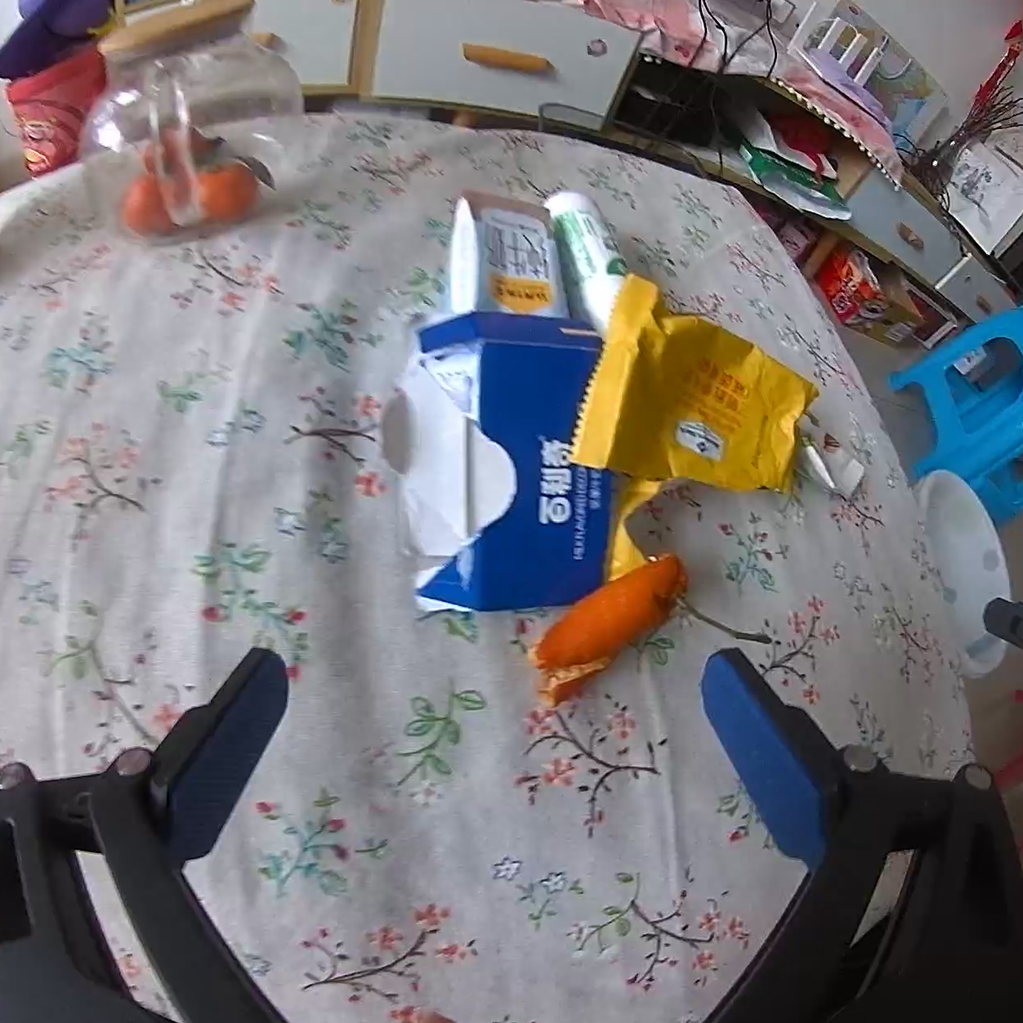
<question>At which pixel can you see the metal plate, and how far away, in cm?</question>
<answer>not found</answer>
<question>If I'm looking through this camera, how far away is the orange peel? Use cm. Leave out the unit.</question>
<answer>15.7</answer>
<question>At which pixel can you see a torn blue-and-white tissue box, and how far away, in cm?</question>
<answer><512, 491>, 16.2cm</answer>
